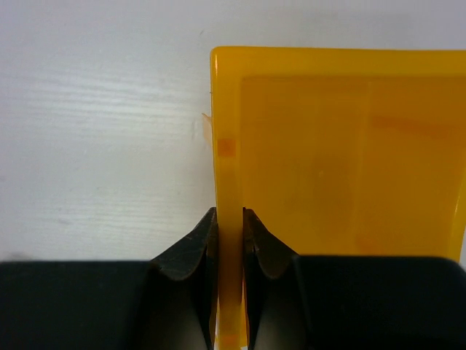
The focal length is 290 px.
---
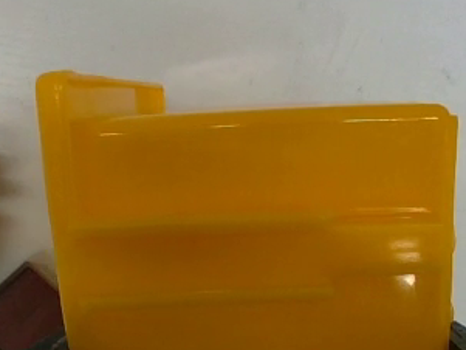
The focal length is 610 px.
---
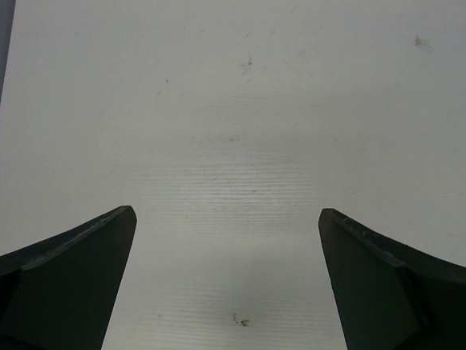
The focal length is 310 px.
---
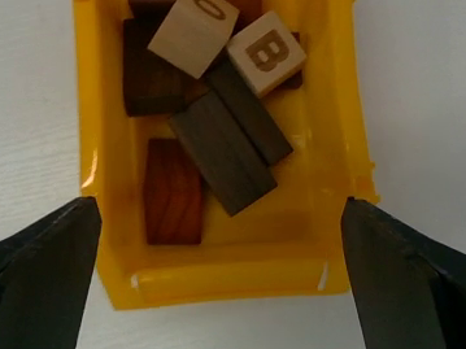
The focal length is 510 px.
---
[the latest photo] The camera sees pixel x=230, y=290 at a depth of 24.8 cm.
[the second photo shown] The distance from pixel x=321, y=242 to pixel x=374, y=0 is 20.2 cm.
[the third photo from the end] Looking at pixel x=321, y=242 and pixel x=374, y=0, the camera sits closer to pixel x=321, y=242.
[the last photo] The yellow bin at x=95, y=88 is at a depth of 20.9 cm.
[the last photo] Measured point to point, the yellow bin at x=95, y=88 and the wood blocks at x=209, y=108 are 6.3 cm apart.
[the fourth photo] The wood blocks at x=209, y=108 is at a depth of 25.2 cm.
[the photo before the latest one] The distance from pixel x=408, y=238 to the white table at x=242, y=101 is 22.2 cm.
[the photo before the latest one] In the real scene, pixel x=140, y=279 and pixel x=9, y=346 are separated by 25.8 cm, point to point.
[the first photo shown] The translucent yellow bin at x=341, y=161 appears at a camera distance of 21.1 cm.
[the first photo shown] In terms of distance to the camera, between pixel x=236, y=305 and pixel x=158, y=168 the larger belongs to pixel x=158, y=168.
